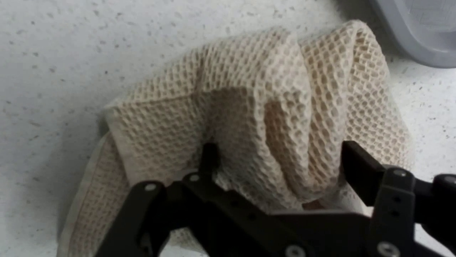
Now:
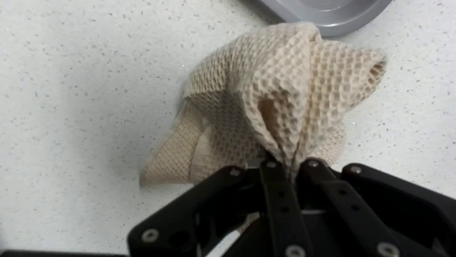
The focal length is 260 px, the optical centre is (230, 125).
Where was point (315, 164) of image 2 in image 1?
on the gripper
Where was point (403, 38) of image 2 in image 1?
out of view
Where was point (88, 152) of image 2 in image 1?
[38, 160]
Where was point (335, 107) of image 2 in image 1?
moved
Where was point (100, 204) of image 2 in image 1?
[42, 233]
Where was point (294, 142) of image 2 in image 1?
moved
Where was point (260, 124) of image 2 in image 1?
moved
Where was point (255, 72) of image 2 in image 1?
moved
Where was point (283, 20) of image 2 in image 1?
[389, 29]
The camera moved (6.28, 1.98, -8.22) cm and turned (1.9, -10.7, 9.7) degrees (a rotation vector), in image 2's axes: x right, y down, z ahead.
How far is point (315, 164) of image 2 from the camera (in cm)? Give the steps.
Same point in image 1: it moves with the camera, so can't triangulate
Depth ≈ 13.0 cm
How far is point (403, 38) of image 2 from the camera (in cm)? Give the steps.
Same point in image 1: out of view, so can't triangulate
Depth ≈ 23.4 cm
